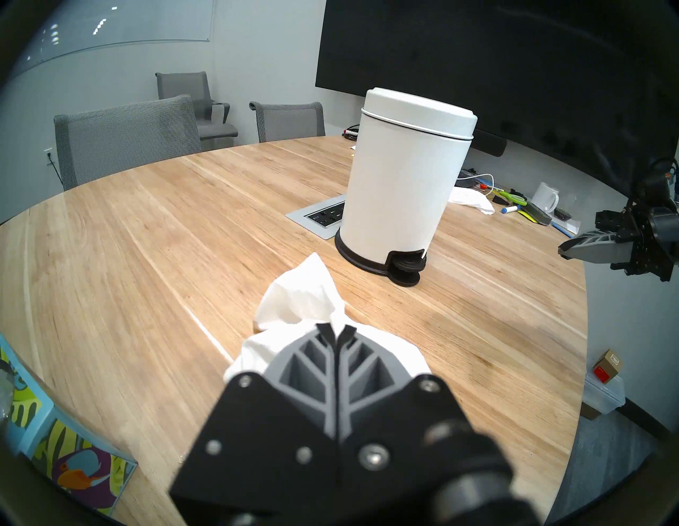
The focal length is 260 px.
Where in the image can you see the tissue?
(301, 301)

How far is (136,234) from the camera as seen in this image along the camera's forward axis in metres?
0.419

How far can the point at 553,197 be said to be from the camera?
0.861 m

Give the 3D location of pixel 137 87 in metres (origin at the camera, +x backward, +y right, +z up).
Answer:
(-1.672, -1.608, 1.395)

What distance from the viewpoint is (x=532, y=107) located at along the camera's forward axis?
0.796 meters

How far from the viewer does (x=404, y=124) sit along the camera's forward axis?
311 mm

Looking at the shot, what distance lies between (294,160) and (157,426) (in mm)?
837

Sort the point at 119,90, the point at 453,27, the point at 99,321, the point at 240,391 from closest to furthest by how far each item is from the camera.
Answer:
the point at 240,391, the point at 99,321, the point at 453,27, the point at 119,90

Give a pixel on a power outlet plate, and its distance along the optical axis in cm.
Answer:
(323,217), 57.2 cm

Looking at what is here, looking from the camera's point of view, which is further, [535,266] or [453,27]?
[453,27]

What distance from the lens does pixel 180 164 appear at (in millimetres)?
697

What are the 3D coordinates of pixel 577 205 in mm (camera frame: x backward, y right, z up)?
(-894, 974, 229)

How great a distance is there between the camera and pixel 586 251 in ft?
0.759

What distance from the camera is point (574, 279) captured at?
1.803 feet

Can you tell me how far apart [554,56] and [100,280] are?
137.6 centimetres

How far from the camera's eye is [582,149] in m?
0.740

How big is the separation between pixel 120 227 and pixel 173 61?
7.543 feet

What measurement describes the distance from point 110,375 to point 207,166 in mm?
642

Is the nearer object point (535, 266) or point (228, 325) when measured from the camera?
point (228, 325)
